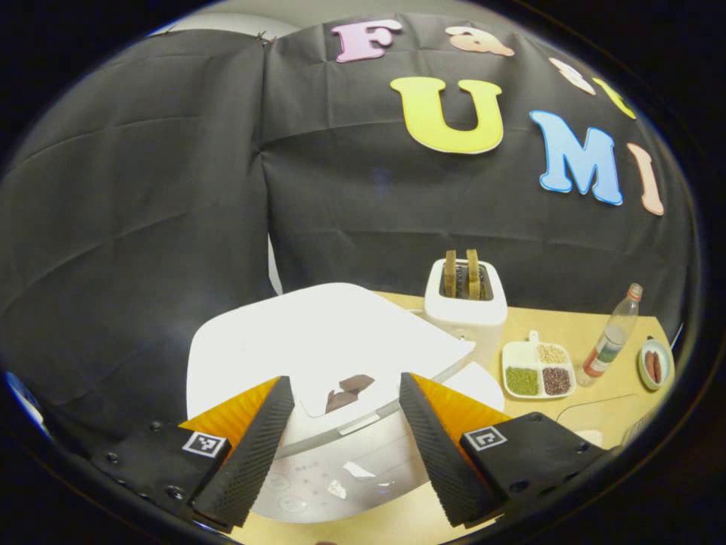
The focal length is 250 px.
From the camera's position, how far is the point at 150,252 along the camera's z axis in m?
0.507

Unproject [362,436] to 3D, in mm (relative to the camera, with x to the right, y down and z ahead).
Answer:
(3, 117, 119)

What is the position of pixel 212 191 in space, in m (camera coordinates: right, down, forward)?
(-0.497, -0.317, 0.655)

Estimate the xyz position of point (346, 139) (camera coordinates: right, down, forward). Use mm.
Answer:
(-40, -473, 651)

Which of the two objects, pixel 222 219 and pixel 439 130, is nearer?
pixel 439 130

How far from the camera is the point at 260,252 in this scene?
87.1 centimetres

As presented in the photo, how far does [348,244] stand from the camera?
0.800 meters

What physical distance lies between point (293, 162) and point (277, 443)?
0.863m

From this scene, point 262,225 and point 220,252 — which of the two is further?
point 262,225

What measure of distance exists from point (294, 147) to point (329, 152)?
143mm

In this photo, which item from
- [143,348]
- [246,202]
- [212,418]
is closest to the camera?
[212,418]

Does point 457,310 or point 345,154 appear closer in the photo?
point 457,310

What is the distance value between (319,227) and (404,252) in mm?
305

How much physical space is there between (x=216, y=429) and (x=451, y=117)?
805 mm

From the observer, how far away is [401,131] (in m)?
0.590

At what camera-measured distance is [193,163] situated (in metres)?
0.564

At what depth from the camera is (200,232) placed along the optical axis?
0.648 metres

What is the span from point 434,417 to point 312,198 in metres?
0.794

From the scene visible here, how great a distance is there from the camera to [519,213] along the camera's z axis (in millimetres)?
575

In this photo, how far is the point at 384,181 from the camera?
0.672 meters

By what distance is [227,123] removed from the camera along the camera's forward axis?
2.012ft

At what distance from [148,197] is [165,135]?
0.801ft

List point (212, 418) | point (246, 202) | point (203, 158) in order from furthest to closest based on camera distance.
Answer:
point (246, 202)
point (203, 158)
point (212, 418)
